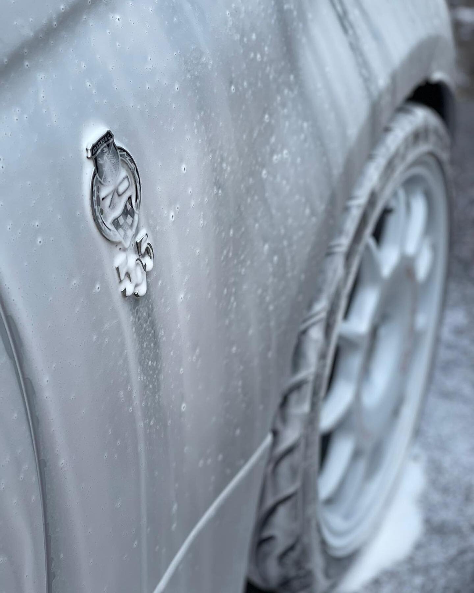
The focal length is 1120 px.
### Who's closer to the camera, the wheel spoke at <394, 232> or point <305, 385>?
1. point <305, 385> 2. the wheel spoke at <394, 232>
1

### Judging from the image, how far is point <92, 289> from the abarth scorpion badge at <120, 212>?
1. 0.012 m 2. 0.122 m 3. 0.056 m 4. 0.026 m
3

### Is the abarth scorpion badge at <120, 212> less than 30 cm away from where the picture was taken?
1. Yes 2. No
2

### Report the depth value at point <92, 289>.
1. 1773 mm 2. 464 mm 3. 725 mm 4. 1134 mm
3

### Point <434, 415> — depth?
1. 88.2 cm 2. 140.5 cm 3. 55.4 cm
2

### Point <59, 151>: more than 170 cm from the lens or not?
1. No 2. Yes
1

